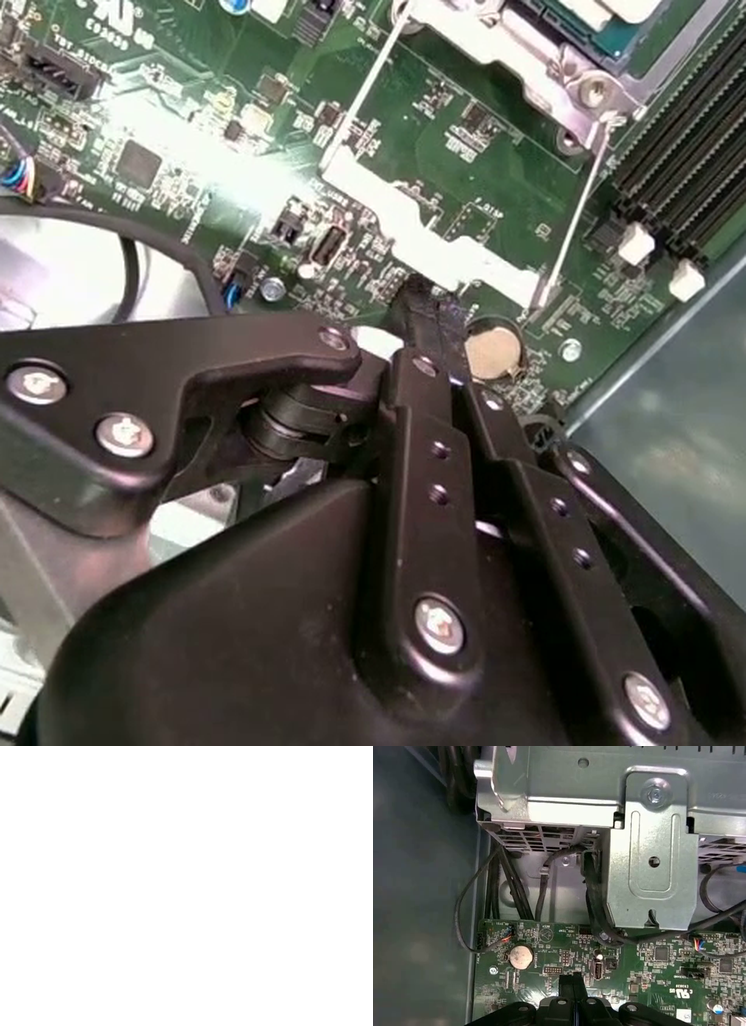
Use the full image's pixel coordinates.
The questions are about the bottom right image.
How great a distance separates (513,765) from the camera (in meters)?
0.088

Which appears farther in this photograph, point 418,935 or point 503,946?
point 503,946

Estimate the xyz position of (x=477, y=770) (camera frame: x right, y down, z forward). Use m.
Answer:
(-0.024, -0.035, 0.067)

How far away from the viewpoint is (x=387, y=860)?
0.093 meters

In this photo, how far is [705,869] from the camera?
22.0 cm

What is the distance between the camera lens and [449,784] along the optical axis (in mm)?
125

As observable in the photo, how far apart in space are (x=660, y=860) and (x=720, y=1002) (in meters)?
0.166

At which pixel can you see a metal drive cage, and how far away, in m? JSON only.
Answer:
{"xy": [653, 845], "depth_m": 0.123}

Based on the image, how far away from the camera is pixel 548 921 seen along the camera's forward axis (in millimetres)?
203

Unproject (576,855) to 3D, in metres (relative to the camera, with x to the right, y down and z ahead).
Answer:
(0.017, -0.031, 0.214)

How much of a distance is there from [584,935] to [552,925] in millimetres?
29

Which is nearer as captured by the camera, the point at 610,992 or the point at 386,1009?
the point at 386,1009

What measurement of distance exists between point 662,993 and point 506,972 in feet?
0.454

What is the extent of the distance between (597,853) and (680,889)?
0.167ft

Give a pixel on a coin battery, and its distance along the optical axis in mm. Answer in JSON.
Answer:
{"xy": [519, 956], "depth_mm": 196}

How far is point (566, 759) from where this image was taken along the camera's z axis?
0.406 ft

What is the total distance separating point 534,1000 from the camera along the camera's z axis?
0.656ft

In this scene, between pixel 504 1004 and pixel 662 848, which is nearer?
pixel 662 848

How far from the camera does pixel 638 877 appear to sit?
12.2 centimetres
